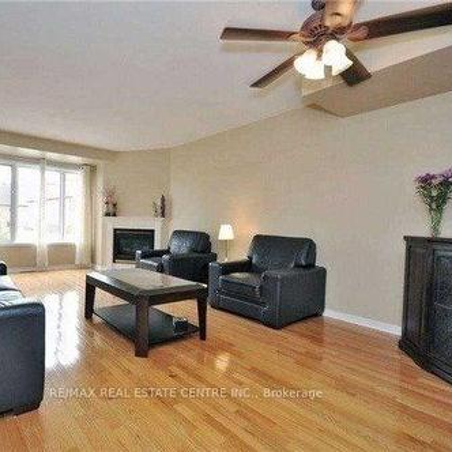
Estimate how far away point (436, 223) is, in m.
2.783
